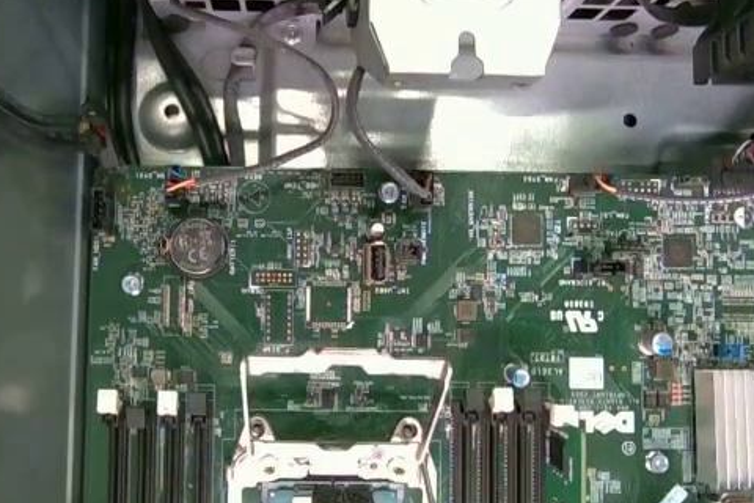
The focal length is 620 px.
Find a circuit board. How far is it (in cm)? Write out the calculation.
Location: (300, 304)
Edge pixels: (87, 383), (693, 398)
Size in the image = sqrt((693 - 87)^2 + (398 - 383)^2) = 606 px
Real size ≈ 22.6 cm
Depth = focal length * real size / size in the image = 620 * 22.6 / 606 = 23.1 cm
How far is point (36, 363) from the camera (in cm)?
19.2
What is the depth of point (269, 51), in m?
0.25
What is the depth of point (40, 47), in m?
0.19
